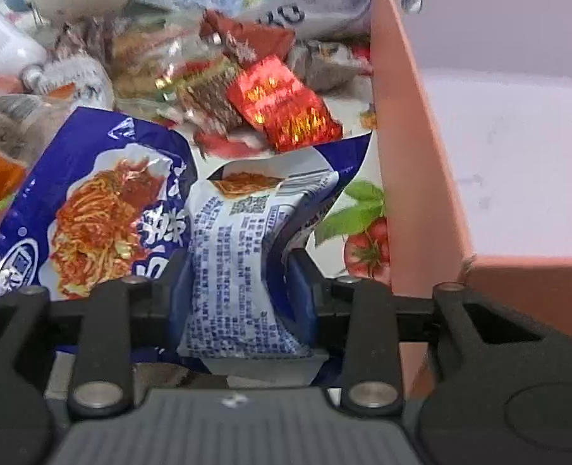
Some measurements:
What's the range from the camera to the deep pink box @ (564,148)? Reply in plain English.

The deep pink box @ (564,148) is at a depth of 344 millimetres.

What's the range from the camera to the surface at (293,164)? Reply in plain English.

The surface at (293,164) is at a depth of 154 millimetres.

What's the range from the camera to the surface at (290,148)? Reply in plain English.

The surface at (290,148) is at a depth of 337 millimetres.

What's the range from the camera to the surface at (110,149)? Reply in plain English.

The surface at (110,149) is at a depth of 179 millimetres.

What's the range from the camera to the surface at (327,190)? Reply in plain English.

The surface at (327,190) is at a depth of 149 millimetres.

